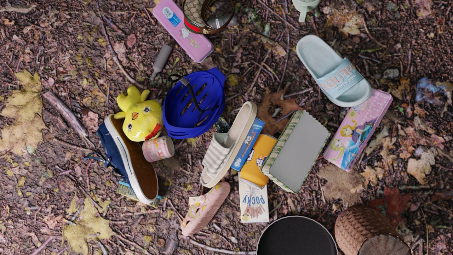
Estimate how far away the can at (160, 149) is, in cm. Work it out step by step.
Edge pixels: (143, 152), (173, 145)
True size across the view ≈ 9.4 cm
Size in the image = √((173 - 143)² + (152 - 145)²) = 31 px
Focal length ≈ 320 px
Distance = focal length × true size / size in the image = 320 × 9.4 / 31 = 97.0 cm
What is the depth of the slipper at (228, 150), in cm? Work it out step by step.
Edge pixels: (247, 101), (203, 186)
True size across the view ≈ 26.3 cm
Size in the image = √((247 - 203)² + (186 - 101)²) = 96 px
Distance = focal length × true size / size in the image = 320 × 26.3 / 96 = 87.7 cm
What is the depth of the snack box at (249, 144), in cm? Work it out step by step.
Edge pixels: (260, 119), (235, 169)
True size across the view ≈ 15.8 cm
Size in the image = √((260 - 235)² + (169 - 119)²) = 56 px
Distance = focal length × true size / size in the image = 320 × 15.8 / 56 = 90.3 cm
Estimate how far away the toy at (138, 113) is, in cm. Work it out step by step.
Edge pixels: (133, 85), (133, 141)
True size across the view ≈ 16.3 cm
Size in the image = 141 - 85 = 56 px
Distance = focal length × true size / size in the image = 320 × 16.3 / 56 = 93.1 cm
